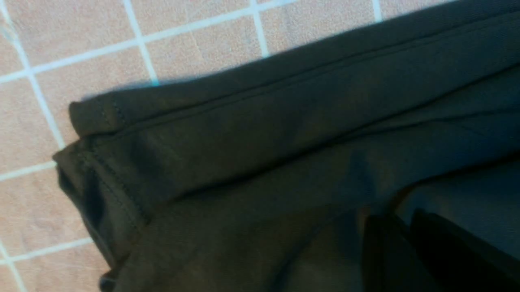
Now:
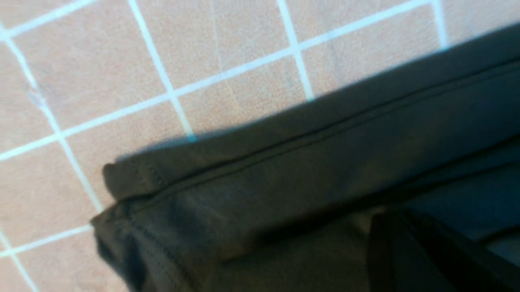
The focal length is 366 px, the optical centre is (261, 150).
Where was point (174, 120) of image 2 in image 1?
[141, 65]
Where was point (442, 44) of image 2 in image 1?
[376, 17]
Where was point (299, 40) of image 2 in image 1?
[258, 2]
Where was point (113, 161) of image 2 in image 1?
[79, 100]
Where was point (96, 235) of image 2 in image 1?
[58, 168]
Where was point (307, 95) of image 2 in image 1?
[262, 53]
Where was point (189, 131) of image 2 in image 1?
[154, 77]
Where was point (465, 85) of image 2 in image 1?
[393, 53]
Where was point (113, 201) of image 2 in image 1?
[76, 138]
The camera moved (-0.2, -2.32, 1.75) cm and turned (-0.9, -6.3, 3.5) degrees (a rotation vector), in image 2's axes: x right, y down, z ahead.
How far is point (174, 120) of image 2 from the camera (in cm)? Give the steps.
Same point in image 1: (141, 65)
Lens distortion: small
Without the rotation = (141, 65) rotated by (0.9, 6.3, -3.5) degrees = (179, 68)
Parallax in y = 68 - 120 = -52 px
Pixels from centre = 68 - 150 = -82 px
Depth = (focal length · move down - pixels from centre · move ahead) / parallax = (366 · (-2.32) - (-82) · 1.75) / (-52) = (-849.12 - (-143.5)) / (-52) = -705.62 / (-52) = 13.6 cm
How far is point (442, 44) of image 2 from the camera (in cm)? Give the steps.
Same point in image 1: (376, 17)
Lens distortion: small
Without the rotation = (376, 17) rotated by (0.9, 6.3, -3.5) degrees = (414, -4)
Parallax in y = -4 - 44 = -48 px
Pixels from centre = -4 - 150 = -154 px
Depth = (focal length · move down - pixels from centre · move ahead) / parallax = (366 · (-2.32) - (-154) · 1.75) / (-48) = (-849.12 - (-269.5)) / (-48) = -579.62 / (-48) = 12.1 cm
